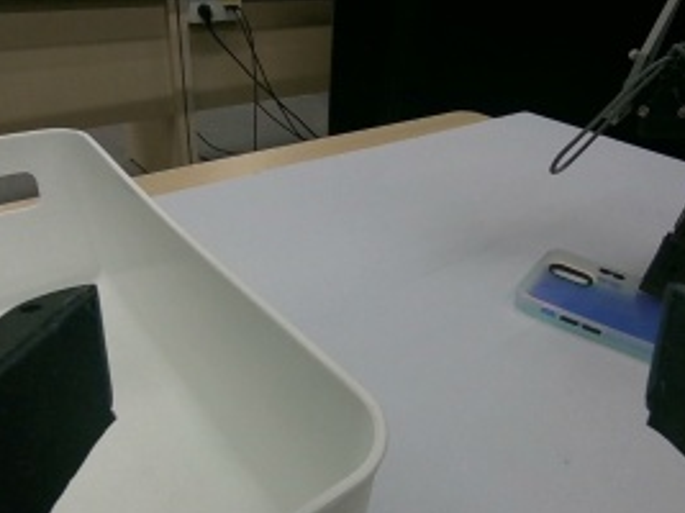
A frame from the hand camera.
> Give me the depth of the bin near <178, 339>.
around 261 millimetres
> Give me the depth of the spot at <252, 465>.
around 228 millimetres
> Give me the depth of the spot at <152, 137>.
around 1998 millimetres
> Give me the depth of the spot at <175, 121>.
around 1795 millimetres
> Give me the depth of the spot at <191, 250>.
around 216 millimetres
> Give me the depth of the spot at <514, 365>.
around 311 millimetres
